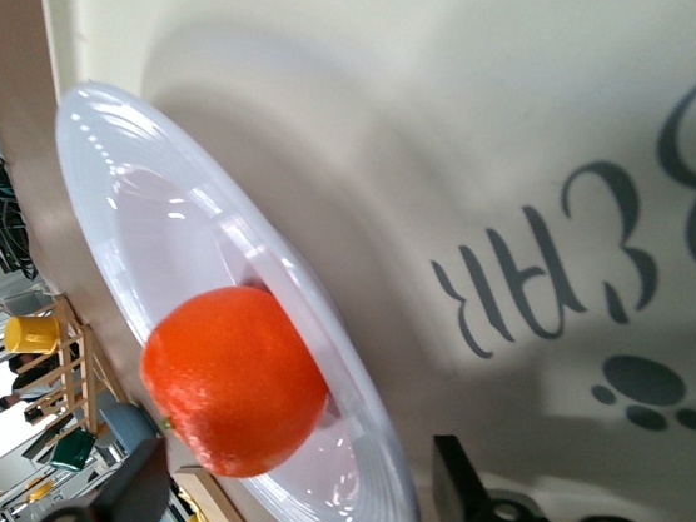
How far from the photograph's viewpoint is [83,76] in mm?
242

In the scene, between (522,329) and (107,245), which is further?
(107,245)

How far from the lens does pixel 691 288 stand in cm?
8.6

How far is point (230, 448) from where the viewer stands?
162mm

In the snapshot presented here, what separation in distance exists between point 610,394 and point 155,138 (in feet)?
0.465

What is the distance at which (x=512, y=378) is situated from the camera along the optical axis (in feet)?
0.423

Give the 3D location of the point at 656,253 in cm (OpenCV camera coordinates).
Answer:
(5.5, -0.1, 8.7)

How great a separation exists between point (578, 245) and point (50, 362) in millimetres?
1057

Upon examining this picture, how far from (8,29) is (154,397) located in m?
0.296

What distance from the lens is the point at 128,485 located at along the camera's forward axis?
0.119m

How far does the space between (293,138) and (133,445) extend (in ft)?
2.764

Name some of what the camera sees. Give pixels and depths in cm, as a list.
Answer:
- bear-printed tray (431, 95): 10.5 cm
- plate (132, 194): 22.0 cm
- orange (234, 381): 15.8 cm

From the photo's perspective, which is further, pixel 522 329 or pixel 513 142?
pixel 522 329

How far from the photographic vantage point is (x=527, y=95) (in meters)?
0.091

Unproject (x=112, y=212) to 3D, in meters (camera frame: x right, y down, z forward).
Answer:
(-0.114, -0.024, 0.231)

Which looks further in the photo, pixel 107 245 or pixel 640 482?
pixel 107 245

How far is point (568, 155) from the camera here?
91 millimetres

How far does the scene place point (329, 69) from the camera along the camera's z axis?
0.123m
